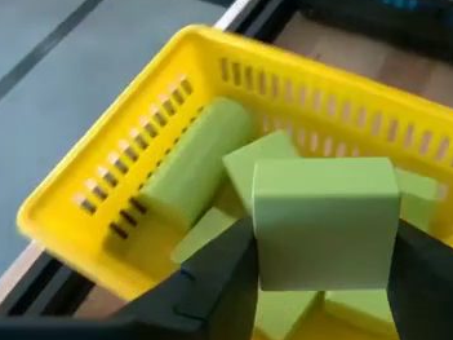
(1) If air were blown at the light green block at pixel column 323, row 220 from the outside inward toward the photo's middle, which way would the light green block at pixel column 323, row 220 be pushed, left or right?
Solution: left
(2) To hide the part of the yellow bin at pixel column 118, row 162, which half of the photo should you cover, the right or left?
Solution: left
